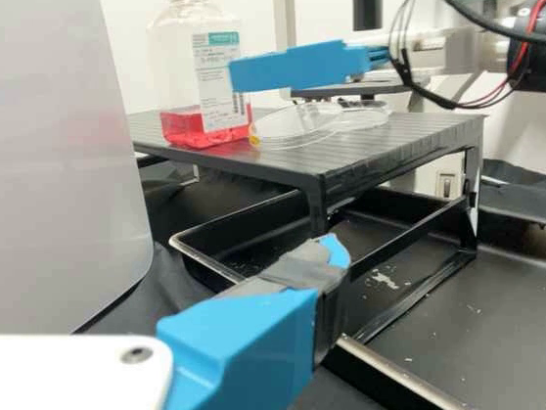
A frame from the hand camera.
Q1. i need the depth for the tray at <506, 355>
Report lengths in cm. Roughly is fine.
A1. The camera is 35 cm from the tray at <506, 355>.

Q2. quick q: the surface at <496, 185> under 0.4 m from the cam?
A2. Nope

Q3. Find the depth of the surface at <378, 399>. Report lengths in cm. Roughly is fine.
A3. That's 30 cm.

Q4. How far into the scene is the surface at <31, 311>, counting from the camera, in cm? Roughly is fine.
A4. Maybe 36 cm.

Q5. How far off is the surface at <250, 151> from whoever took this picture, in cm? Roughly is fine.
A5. About 39 cm.

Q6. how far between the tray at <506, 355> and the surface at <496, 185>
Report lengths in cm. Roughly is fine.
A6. They're about 43 cm apart.

